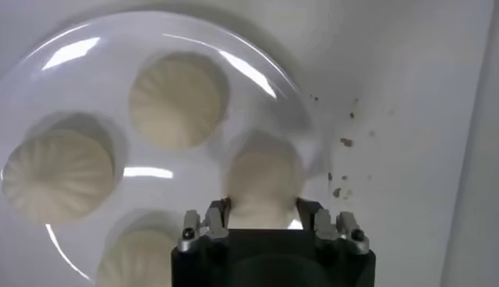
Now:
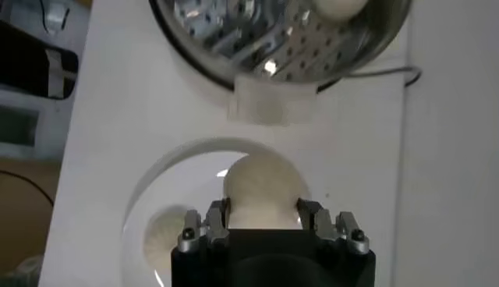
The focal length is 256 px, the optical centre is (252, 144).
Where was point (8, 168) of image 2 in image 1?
out of view
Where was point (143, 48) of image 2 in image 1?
out of view
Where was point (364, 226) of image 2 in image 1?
[413, 173]
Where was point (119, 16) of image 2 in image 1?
out of view
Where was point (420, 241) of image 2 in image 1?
out of view
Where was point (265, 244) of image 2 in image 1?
on the gripper
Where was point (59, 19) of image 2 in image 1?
out of view
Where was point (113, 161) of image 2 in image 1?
out of view
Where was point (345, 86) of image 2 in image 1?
out of view
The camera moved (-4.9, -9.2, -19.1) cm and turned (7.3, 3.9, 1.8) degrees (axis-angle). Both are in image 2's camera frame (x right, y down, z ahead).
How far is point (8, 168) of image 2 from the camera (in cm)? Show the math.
Same point in image 1: out of view, so can't triangulate
Depth by eye ≈ 89.1 cm
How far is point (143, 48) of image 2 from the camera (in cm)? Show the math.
Same point in image 1: out of view, so can't triangulate
Depth by eye ≈ 42.8 cm
